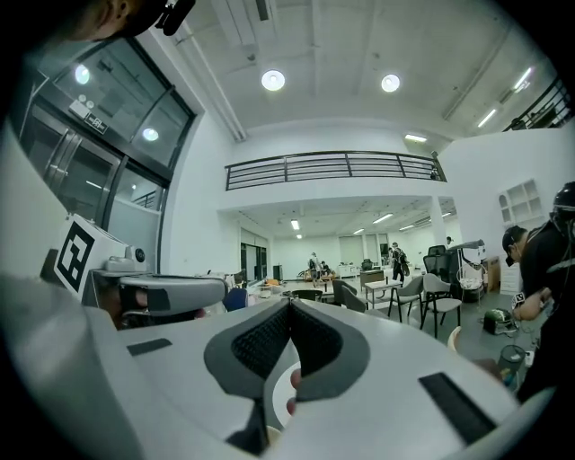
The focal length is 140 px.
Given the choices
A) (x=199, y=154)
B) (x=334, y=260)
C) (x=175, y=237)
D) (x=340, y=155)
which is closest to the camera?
(x=175, y=237)

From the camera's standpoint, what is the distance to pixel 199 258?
2.55 m

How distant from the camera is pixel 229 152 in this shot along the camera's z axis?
3752 mm

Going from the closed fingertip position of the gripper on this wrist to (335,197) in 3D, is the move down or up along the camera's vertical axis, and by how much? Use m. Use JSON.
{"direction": "up", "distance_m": 0.777}

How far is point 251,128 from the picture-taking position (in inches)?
149.55

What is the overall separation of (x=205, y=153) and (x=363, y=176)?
3.88 m

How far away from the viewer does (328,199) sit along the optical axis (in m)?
3.04

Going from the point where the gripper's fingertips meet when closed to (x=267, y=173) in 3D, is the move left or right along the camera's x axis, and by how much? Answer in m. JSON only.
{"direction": "left", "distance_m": 0.606}

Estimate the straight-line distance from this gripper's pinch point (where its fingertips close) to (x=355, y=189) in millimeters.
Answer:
3386

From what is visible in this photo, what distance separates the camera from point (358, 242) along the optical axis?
7167 millimetres

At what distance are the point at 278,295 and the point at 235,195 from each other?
444.9cm

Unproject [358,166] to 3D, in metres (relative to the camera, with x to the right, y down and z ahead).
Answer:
(1.834, -1.684, 3.266)

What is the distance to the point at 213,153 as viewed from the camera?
2.99 metres

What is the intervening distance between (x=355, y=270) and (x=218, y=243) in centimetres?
691.8

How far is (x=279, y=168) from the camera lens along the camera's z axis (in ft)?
11.39

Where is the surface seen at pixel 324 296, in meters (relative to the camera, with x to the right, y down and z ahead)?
(0.731, 1.431, 2.645)

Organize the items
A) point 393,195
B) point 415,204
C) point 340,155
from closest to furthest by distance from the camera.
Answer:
1. point 393,195
2. point 340,155
3. point 415,204

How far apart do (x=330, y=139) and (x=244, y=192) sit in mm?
2909

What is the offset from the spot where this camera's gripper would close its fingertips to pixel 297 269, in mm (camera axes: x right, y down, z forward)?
(444, 2194, 7323)

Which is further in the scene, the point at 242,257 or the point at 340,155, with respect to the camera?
the point at 242,257

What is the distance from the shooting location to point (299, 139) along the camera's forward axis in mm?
3625

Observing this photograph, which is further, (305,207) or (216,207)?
(305,207)

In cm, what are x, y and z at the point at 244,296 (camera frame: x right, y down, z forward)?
(-63.5, 95.6, 174.5)

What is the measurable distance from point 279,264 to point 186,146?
6.73 meters

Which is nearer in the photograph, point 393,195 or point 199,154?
point 199,154

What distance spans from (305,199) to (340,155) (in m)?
1.72

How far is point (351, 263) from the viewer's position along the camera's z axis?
7061 mm
